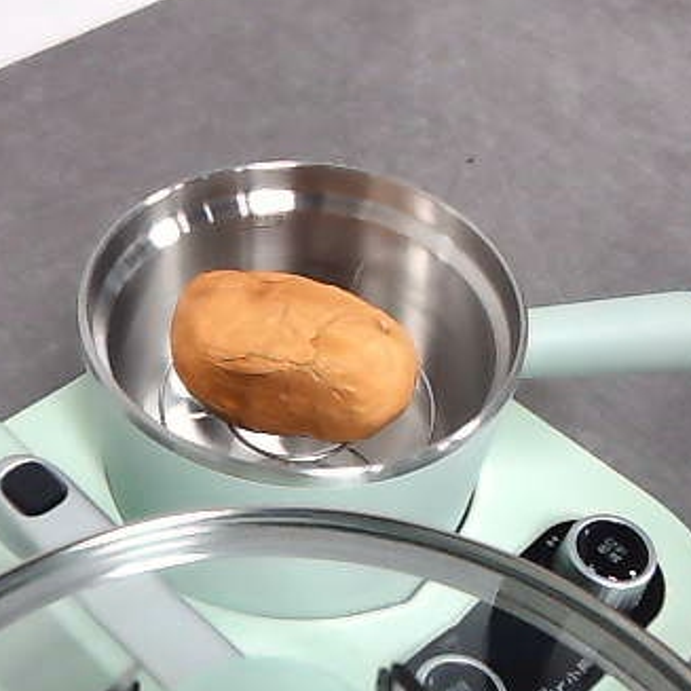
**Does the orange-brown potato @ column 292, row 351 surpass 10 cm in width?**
No.

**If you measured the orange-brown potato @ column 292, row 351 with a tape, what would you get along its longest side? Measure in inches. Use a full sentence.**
Measured along its longest side, the orange-brown potato @ column 292, row 351 is about 3.5 in.

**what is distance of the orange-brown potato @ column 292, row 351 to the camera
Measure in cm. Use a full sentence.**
The depth of the orange-brown potato @ column 292, row 351 is 32.7 cm.

